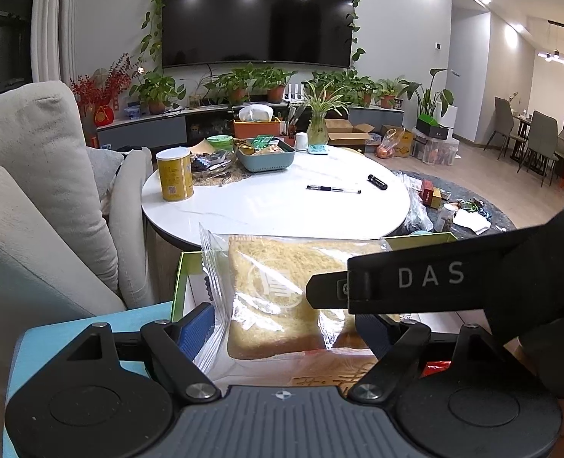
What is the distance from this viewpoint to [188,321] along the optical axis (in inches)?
4.22

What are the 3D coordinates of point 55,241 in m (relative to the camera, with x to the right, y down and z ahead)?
(-0.244, 0.010, 0.236)

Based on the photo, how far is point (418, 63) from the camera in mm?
2326

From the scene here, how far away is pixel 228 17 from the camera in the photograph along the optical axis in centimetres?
161.6

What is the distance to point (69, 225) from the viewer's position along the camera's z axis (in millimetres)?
272

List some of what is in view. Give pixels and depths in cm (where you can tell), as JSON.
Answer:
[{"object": "pen", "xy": [333, 189], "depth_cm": 69.7}, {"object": "clear wrapper", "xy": [276, 295]}, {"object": "green-rimmed white box", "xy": [180, 287], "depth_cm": 19.4}, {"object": "beige sofa", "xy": [36, 199]}, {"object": "yellow can", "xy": [175, 175], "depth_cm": 60.2}, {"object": "round white table", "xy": [283, 207], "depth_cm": 61.7}]

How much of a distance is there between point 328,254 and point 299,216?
435mm

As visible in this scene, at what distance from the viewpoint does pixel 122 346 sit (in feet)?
0.264

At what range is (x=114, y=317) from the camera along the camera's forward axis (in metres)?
0.230

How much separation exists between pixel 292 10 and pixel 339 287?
7.696 ft

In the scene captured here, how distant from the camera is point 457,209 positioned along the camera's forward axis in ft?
2.639

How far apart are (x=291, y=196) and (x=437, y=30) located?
3051 millimetres

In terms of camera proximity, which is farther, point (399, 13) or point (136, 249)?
point (399, 13)

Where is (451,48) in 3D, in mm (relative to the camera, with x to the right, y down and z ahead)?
(2277, -2481, 2797)

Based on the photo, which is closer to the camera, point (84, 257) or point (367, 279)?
point (367, 279)

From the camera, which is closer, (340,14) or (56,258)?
(56,258)

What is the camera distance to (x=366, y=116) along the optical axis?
221.4cm

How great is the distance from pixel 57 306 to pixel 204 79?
79.75 inches
